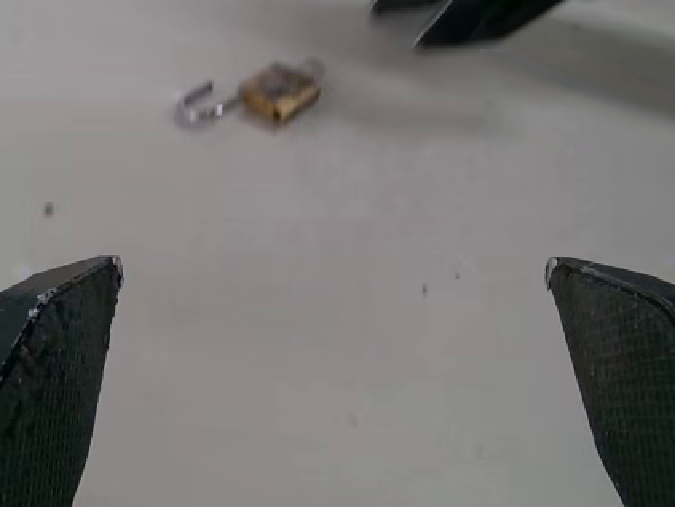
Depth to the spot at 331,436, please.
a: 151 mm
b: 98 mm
a
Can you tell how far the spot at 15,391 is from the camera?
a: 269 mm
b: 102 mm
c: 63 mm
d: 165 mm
c
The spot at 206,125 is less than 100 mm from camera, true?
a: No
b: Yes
a
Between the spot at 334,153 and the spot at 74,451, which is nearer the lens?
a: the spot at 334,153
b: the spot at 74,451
b
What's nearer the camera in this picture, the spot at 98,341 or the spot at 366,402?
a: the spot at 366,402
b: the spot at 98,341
b
